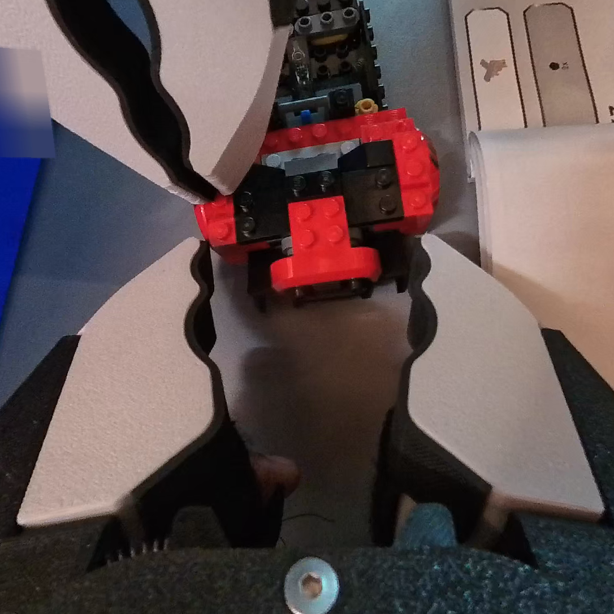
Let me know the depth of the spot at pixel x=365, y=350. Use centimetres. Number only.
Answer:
14.2
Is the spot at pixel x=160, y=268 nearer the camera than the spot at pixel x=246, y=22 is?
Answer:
Nope.
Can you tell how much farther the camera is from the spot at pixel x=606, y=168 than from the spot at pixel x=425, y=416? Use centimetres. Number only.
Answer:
5.1
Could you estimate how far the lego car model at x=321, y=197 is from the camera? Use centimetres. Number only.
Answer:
12.7
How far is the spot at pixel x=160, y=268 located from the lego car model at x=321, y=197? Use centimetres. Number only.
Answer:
4.9
